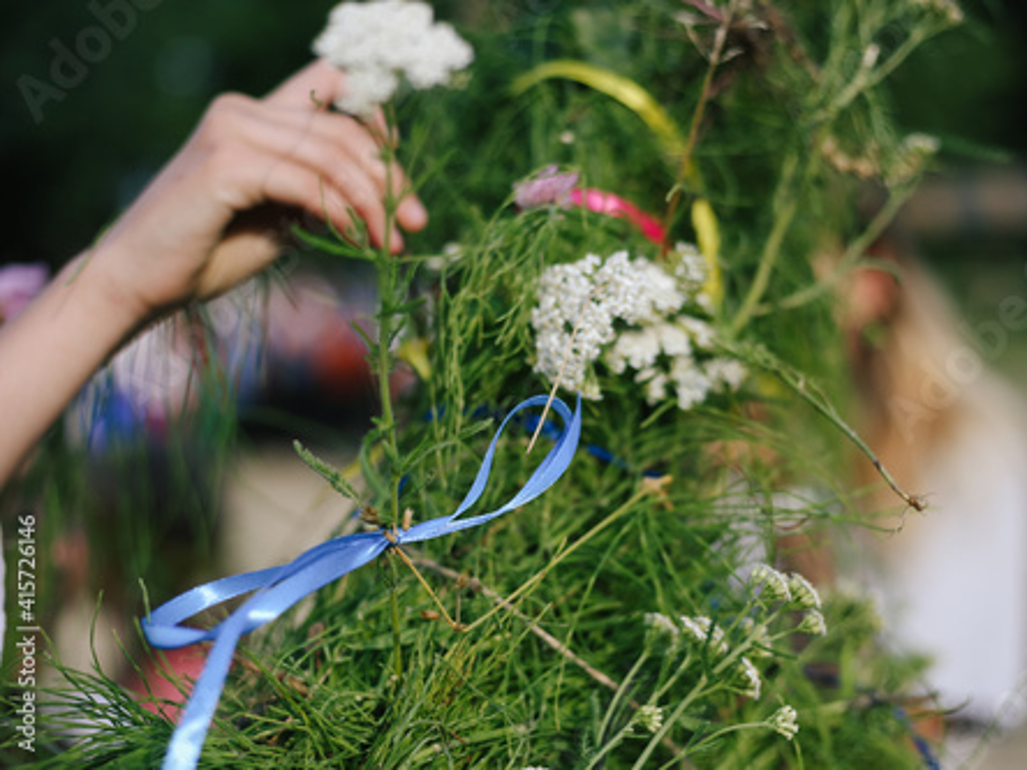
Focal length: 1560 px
From the camera, how far is the thin green stem at (697, 123), in centimetres? Number only.
58.7
From where this photo was taken, how far away is the white flower cluster at (644, 336), in centimetres? Number only.
55.4
Give me the range from the camera to the yellow ribbon at (660, 130). Give it in centimetres. Number only.
63.8
What distance is the pink ribbon at (618, 211) from the camera at, in centimetres? Number only.
59.1
What's the camera depth reading for the spot at (528, 297), in centimetres? Number only.
55.4
Of the spot at (364, 31) and the spot at (42, 530), which has the smaller depth?
spot at (364, 31)
